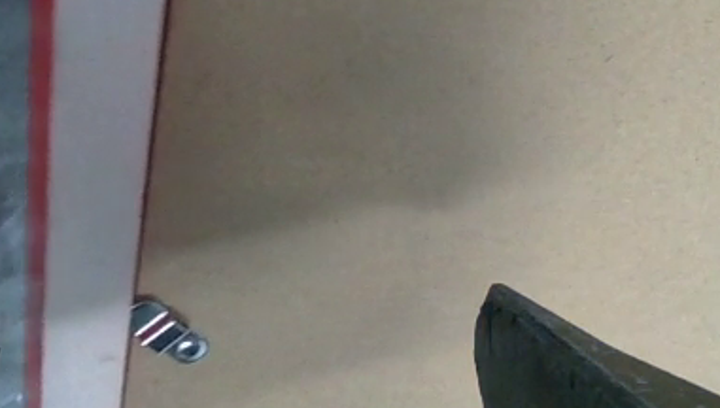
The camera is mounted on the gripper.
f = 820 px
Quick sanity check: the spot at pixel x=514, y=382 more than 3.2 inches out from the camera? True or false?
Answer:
True.
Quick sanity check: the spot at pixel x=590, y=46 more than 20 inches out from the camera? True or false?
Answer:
False.
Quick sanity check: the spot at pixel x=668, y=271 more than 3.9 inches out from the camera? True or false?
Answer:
True.
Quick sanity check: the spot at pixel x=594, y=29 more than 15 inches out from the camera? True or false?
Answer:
False.
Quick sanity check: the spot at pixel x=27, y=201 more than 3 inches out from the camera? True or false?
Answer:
True.
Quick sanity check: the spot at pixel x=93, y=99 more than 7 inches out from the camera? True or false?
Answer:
False.
